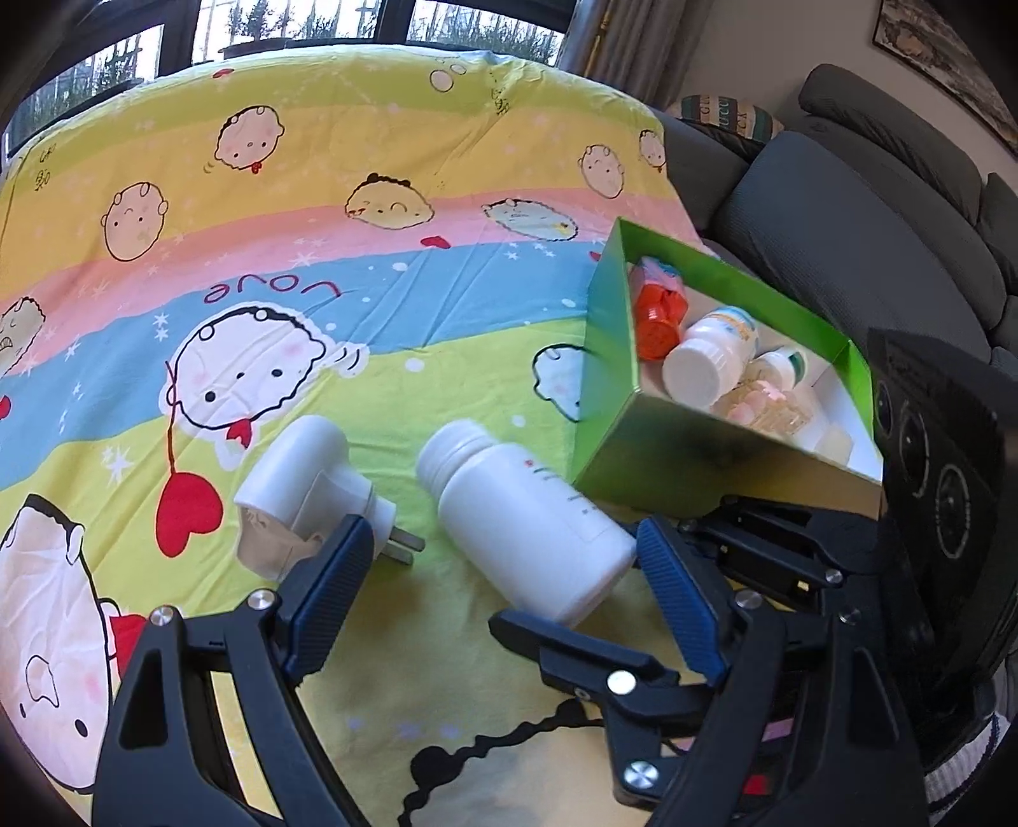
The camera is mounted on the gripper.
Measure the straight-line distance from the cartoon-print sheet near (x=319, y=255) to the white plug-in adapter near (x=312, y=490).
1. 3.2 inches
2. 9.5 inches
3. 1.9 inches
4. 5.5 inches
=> 2. 9.5 inches
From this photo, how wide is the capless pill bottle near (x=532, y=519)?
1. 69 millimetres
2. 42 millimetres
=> 2. 42 millimetres
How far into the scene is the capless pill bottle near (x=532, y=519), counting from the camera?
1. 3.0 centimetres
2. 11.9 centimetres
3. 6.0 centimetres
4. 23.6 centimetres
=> 2. 11.9 centimetres
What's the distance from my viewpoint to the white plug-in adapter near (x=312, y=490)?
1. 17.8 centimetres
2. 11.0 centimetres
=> 2. 11.0 centimetres
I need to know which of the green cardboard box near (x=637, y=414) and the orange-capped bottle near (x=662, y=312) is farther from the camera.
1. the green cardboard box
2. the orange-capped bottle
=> 2. the orange-capped bottle
